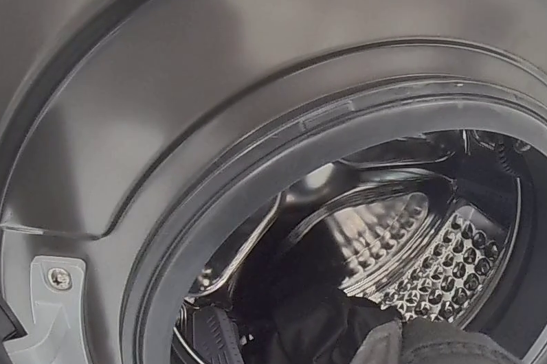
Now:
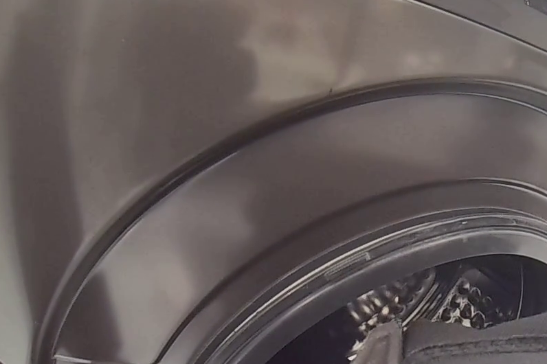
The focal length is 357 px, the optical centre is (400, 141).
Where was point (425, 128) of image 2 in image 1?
out of view
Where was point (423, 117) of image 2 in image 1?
out of view
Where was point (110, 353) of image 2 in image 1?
[62, 221]
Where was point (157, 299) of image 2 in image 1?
[112, 147]
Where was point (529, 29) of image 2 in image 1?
out of view
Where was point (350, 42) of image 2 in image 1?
out of view
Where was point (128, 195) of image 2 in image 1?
[87, 13]
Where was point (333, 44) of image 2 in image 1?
out of view
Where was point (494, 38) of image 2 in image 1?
out of view
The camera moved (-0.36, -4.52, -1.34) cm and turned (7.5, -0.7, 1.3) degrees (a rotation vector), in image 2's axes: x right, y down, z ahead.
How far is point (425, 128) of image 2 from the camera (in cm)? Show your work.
In image 1: out of view, so can't triangulate
Estimated depth ≈ 15.9 cm
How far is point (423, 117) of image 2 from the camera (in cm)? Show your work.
In image 1: out of view, so can't triangulate
Estimated depth ≈ 15.6 cm
